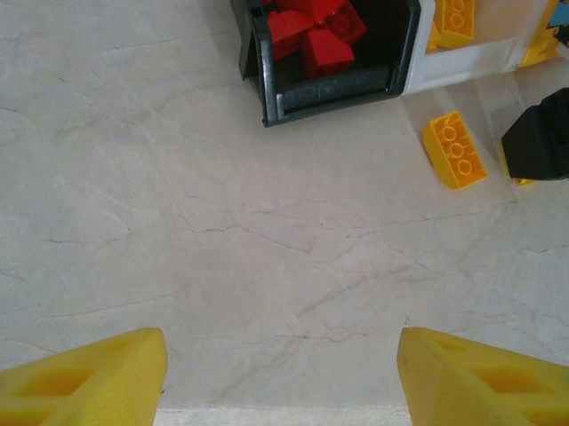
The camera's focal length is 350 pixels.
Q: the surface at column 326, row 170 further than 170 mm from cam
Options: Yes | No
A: Yes
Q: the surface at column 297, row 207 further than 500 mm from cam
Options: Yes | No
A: No
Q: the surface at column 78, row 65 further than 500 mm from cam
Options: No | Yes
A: No
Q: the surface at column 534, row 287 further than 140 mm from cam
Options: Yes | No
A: Yes
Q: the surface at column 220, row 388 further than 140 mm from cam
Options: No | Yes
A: Yes
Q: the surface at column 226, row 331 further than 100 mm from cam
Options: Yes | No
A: Yes
